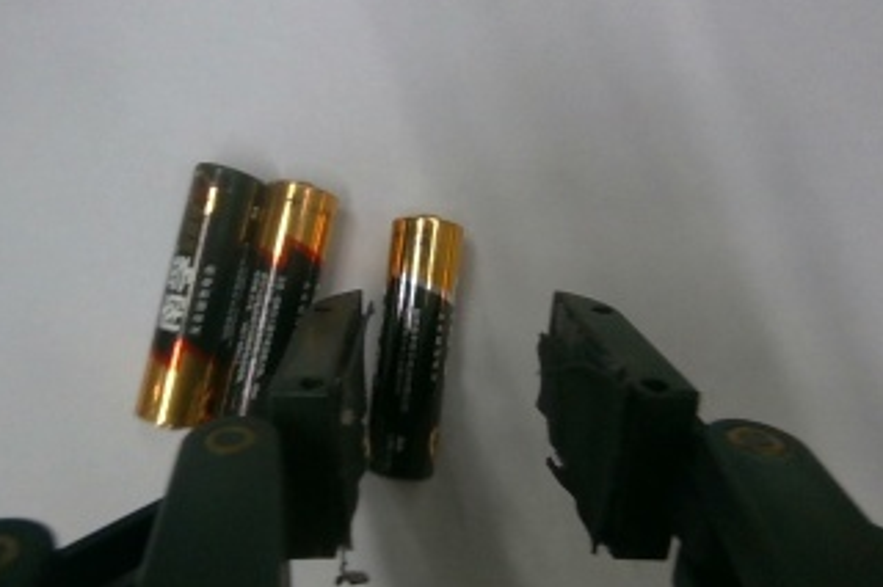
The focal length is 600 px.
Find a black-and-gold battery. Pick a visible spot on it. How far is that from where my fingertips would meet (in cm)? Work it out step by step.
Where the fingertips would meet: pixel (443, 345), depth ≈ 11.2 cm
Black-and-gold battery: pixel (293, 232), depth ≈ 11.2 cm
Ahead = object depth − fingertip depth = 11.2 − 11.2 = 0.0 cm
Right of the fingertips ≈ -2.8 cm
Down from the fingertips ≈ -2.1 cm
Distance = √(ahead² + right² + down²) = √(0.0² + (-2.8)² + (-2.1)²) = 3.5 cm
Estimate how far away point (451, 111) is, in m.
0.13
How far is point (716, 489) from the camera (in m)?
0.06
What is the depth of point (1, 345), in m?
0.12
